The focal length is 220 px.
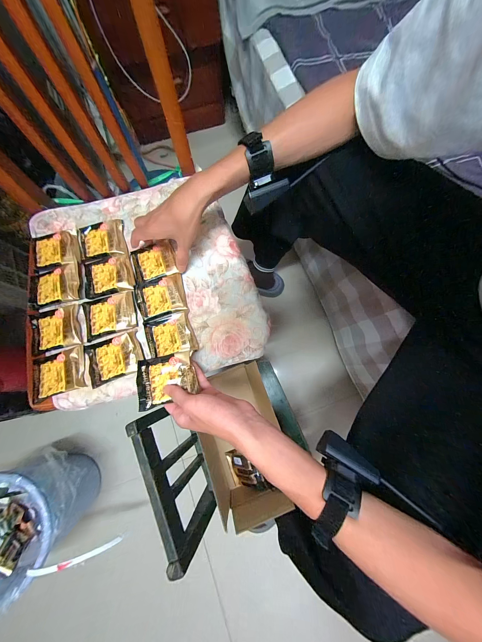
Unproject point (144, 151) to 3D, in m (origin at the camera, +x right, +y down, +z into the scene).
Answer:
(-0.464, -0.813, 1.063)

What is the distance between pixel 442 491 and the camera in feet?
0.988

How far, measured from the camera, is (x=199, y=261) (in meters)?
0.440

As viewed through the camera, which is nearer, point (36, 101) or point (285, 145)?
point (285, 145)

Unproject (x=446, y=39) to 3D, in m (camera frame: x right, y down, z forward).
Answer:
(0.180, -0.246, 0.193)

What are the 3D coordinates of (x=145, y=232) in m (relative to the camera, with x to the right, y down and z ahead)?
(-0.155, -0.143, 0.358)

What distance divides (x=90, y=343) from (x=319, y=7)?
3.648 feet

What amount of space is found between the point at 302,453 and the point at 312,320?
2.196 ft

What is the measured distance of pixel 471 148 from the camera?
0.246 meters

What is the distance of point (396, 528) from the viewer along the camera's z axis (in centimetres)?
21.7

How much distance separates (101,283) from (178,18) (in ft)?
3.299

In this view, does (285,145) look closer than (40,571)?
Yes

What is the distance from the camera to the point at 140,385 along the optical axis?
333mm

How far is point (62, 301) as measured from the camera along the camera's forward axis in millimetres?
410

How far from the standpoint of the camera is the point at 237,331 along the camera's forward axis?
40.1 centimetres

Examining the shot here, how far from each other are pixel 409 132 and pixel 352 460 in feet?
1.287

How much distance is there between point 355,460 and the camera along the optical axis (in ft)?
0.903

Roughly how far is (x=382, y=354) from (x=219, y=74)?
1182 mm

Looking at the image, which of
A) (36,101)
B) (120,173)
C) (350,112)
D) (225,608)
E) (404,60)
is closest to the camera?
(404,60)

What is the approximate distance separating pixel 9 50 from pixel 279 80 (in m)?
0.597

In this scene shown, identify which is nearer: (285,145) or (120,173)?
(285,145)

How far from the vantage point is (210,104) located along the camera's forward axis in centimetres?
100.7

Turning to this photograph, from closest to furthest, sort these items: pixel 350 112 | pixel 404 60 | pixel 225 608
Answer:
pixel 404 60 < pixel 350 112 < pixel 225 608
